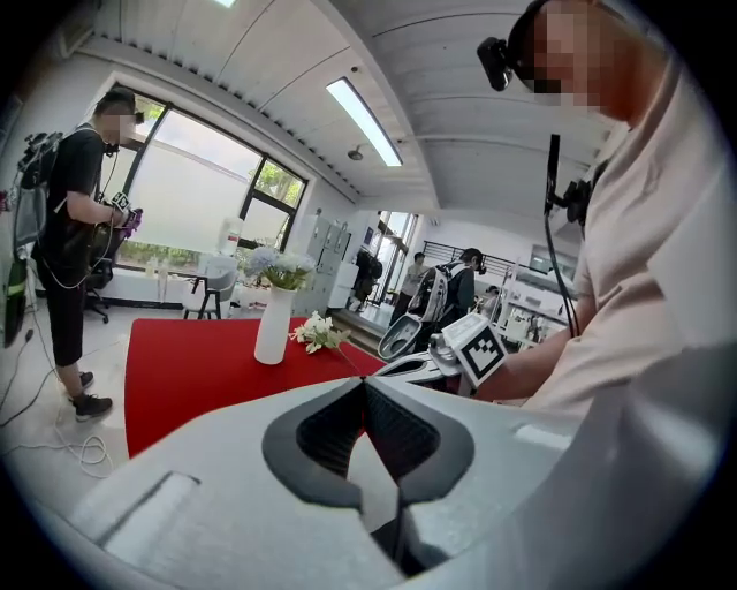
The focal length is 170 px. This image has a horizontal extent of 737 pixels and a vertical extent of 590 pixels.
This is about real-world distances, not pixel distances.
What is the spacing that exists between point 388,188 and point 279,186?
6.739 ft

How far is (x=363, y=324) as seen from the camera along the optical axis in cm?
351.0

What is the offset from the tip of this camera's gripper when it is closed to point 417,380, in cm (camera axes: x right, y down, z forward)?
(5.9, 6.1, 9.6)

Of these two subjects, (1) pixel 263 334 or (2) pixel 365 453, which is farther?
(1) pixel 263 334

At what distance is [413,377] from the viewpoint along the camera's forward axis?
0.698 feet

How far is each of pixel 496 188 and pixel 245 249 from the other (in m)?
4.030

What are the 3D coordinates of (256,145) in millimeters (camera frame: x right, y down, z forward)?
(-1713, -2309, 1963)

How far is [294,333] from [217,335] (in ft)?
1.080

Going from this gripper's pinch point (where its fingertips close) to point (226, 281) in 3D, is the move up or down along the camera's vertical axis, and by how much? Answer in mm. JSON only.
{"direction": "up", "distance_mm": 175}

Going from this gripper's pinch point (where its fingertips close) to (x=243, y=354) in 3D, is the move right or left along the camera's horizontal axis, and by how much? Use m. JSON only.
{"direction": "left", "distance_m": 0.396}

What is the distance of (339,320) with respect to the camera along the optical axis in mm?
3535

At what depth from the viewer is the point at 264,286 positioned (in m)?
2.848

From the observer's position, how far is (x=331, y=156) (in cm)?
247.5

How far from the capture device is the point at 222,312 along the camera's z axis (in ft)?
6.386

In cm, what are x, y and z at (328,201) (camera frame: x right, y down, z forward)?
(-73.9, -184.7, 322.0)

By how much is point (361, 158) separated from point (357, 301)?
285.3 centimetres

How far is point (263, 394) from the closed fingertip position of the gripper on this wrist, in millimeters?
400

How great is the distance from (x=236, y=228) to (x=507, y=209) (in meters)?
4.006

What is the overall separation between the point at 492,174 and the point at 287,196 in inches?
130.49

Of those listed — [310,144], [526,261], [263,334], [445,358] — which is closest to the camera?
[445,358]

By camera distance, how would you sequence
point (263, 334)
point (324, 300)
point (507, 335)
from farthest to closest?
point (324, 300)
point (507, 335)
point (263, 334)

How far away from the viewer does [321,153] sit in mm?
2449

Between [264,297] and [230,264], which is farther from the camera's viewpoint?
[264,297]

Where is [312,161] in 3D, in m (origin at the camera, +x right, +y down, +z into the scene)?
(-0.912, -2.263, 2.517)

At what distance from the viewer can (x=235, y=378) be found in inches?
14.03

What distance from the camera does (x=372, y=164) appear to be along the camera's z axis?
246.3 cm

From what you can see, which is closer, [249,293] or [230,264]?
[230,264]
